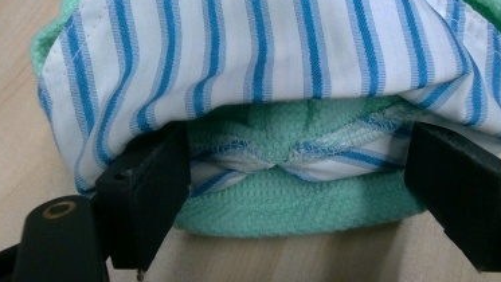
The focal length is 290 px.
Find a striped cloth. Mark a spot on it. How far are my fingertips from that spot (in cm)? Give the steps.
Where the fingertips would meet: pixel (297, 140), depth ≈ 11.4 cm
Striped cloth: pixel (194, 36), depth ≈ 6.9 cm
Forward = object depth - fingertip depth = 6.9 - 11.4 = -4.5 cm
Right of the fingertips ≈ -2.8 cm
Down from the fingertips ≈ -2.7 cm
Straight-line distance = sqrt(forward^2 + right^2 + down^2) = sqrt((-4.5)^2 + (-2.8)^2 + (-2.7)^2) = 5.9 cm
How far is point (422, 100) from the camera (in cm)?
7.3
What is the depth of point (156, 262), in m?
0.099
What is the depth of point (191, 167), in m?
0.091
